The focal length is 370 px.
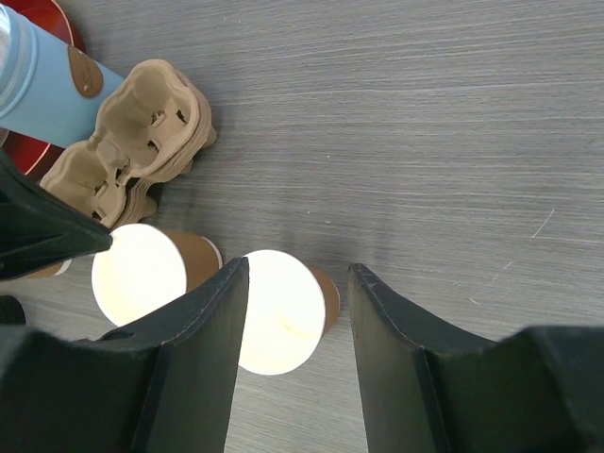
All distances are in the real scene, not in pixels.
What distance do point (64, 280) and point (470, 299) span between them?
1.545 ft

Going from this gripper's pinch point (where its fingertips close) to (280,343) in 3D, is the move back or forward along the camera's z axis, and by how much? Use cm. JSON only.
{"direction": "forward", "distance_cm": 14.5}

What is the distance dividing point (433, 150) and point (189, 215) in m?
0.262

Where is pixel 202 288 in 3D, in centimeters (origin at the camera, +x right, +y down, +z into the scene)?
(-3.0, 1.8, 11.0)

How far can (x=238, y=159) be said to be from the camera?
396mm

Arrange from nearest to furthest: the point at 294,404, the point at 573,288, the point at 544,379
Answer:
the point at 544,379 → the point at 573,288 → the point at 294,404

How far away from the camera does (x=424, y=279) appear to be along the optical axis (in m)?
0.316

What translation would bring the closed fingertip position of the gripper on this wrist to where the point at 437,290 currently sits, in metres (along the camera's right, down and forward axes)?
(0.116, 0.036, 0.162)

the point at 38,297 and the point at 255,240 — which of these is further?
the point at 38,297

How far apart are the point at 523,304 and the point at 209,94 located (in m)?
0.375

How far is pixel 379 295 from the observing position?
0.104 metres

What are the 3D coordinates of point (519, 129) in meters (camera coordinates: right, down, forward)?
(0.179, -0.080, 0.303)

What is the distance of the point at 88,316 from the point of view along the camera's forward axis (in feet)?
1.461

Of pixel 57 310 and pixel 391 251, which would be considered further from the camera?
pixel 57 310

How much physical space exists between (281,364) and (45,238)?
192 mm

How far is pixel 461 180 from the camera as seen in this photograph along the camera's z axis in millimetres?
314

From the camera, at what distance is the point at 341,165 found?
0.354 meters

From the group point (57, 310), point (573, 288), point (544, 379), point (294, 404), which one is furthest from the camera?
point (57, 310)

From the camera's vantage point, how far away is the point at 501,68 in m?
0.313

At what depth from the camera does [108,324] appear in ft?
1.421

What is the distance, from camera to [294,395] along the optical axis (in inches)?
13.53

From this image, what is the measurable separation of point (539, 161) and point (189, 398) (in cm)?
31.9

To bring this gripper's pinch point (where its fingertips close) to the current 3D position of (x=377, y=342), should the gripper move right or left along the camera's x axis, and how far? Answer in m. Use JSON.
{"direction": "right", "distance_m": 0.021}

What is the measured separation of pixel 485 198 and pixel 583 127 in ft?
0.293

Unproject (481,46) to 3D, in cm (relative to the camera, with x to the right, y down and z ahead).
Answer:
(15.6, -15.7, 32.1)

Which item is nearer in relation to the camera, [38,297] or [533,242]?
[533,242]

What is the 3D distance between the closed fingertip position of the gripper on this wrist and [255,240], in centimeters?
23.3
